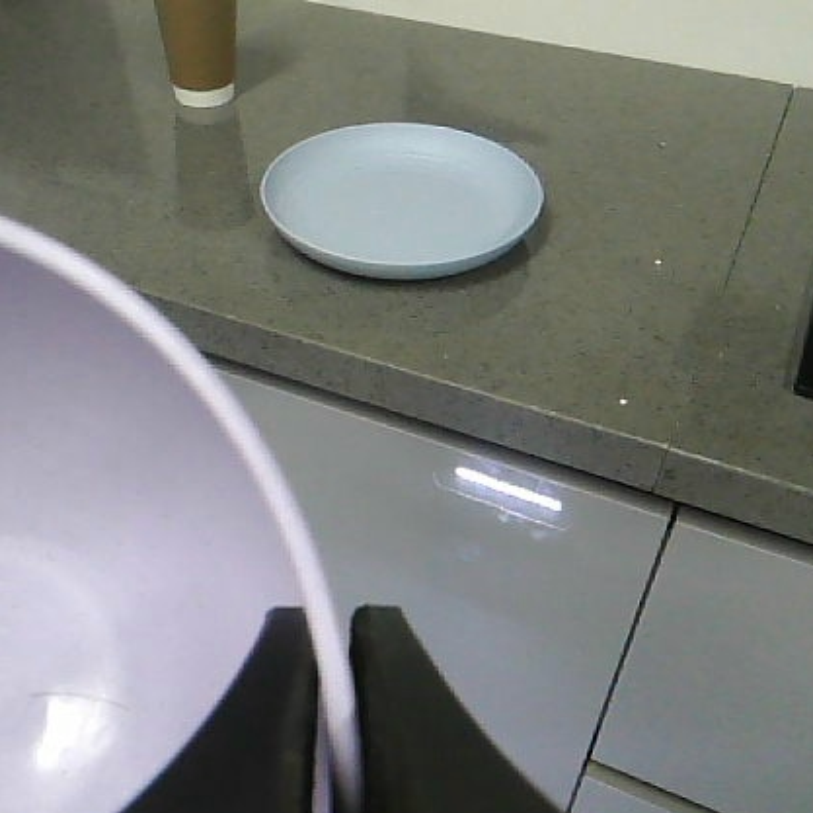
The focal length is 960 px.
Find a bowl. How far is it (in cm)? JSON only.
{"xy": [12, 537], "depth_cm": 16.2}
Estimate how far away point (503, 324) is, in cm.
68.3
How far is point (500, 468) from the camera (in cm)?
67.0
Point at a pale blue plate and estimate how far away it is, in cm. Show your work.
Pixel: (381, 199)
Opposite edges: (262, 200), (542, 200)
Size in the image = 542 − 262 = 280 px
Physical size ≈ 22.0 cm
Depth = focal length × physical size / size in the image = 960 × 22.0 / 280 = 75.4 cm
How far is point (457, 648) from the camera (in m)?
0.822
